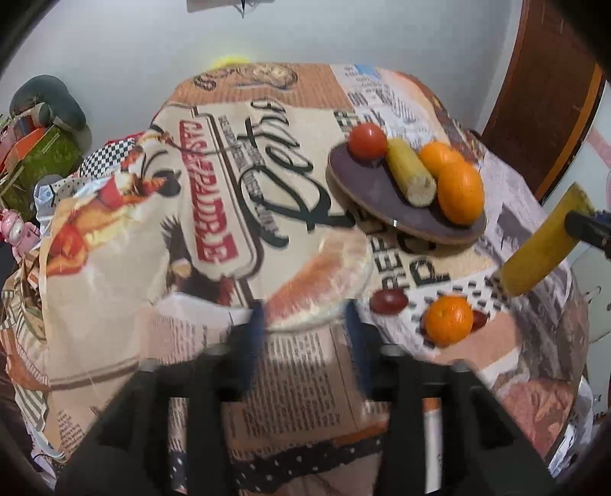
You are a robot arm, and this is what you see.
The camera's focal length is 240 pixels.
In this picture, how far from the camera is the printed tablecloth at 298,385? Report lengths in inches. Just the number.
5.1

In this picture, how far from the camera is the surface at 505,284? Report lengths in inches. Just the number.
6.6

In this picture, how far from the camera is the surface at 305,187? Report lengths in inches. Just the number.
9.2

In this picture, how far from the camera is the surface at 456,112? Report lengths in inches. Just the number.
56.2

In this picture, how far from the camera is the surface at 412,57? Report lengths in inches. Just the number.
39.4

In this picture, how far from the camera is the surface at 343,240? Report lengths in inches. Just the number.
7.7

